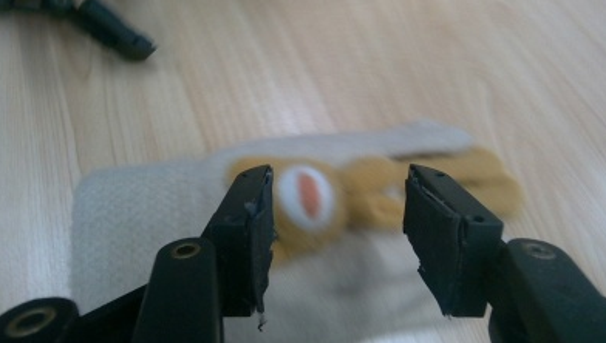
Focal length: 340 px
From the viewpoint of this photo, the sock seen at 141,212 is 15.4 cm away.
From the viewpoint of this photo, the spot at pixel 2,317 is 5.5 cm away.
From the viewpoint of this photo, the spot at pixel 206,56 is 21.7 cm away.
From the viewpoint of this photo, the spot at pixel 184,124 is 19.6 cm away.
